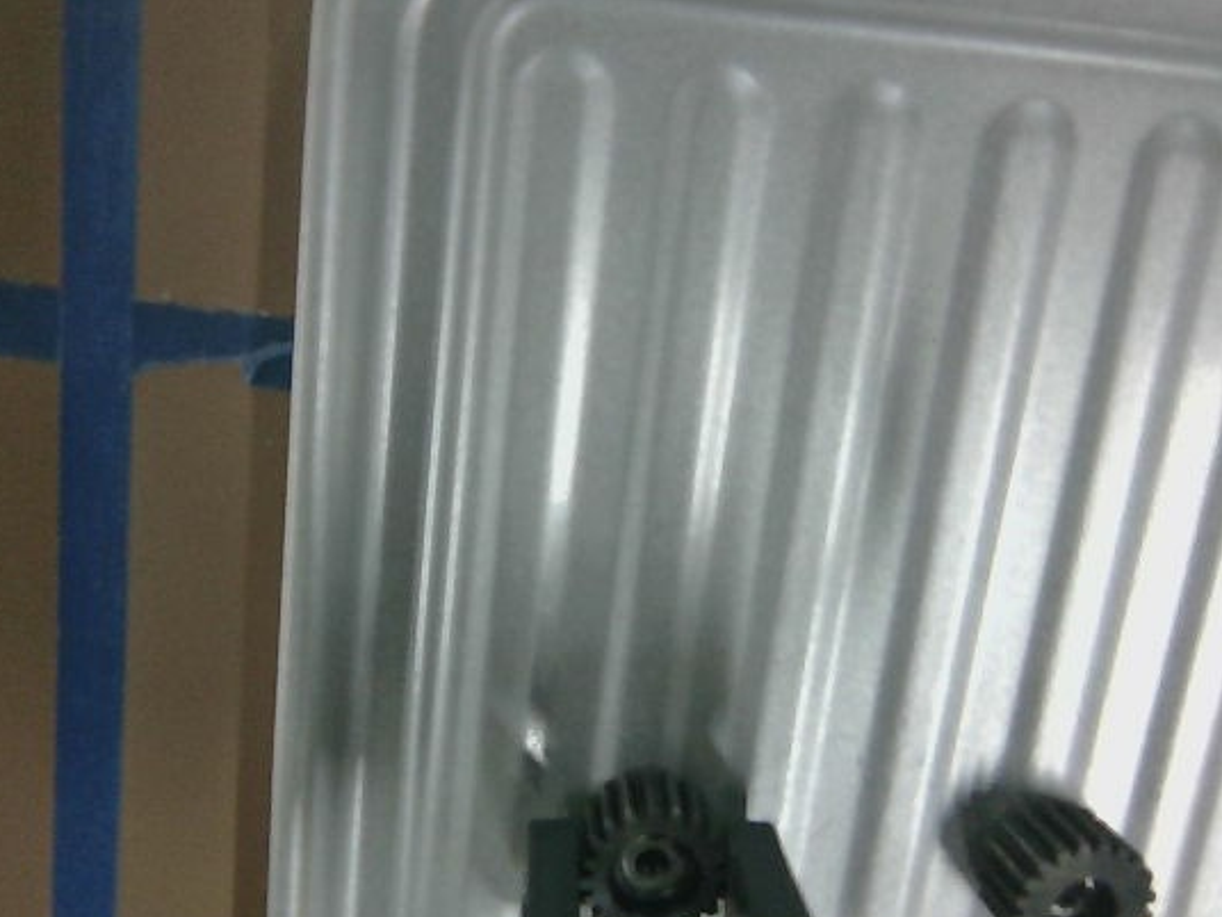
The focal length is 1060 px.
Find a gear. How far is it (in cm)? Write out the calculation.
Location: (650, 842)
Edges: (584, 855), (723, 855)
Size in pixels = 723 - 584 = 139 px
Real size ≈ 1.9 cm
Depth = focal length × real size / size in pixels = 1060 × 1.9 / 139 = 14.5 cm
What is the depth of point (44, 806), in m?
0.159
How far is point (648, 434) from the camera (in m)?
0.145
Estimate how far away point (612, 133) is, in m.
0.137
